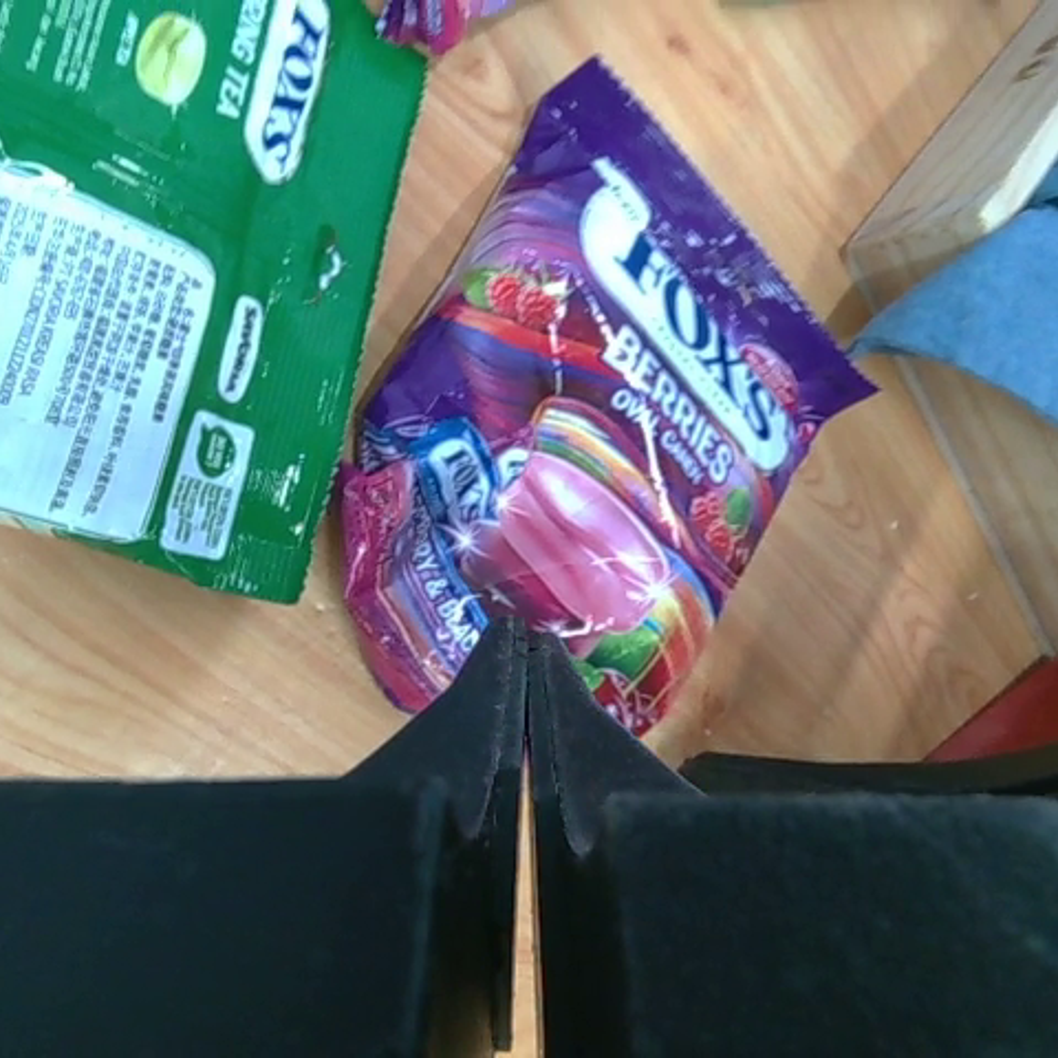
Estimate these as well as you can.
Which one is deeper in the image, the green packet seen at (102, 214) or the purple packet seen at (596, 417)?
the purple packet
